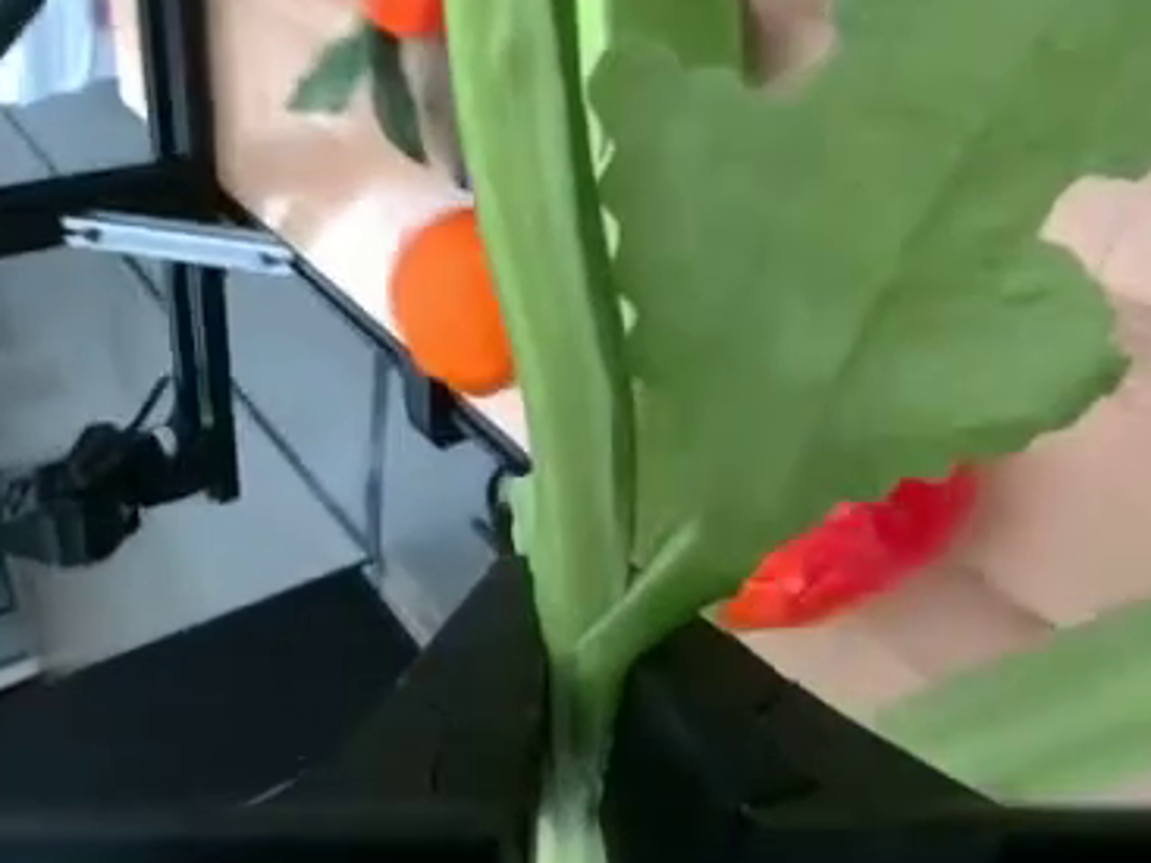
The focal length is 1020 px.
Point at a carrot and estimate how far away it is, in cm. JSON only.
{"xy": [443, 293], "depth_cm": 38.5}
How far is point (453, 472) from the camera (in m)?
2.25
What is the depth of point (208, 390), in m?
0.80
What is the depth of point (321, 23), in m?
0.52
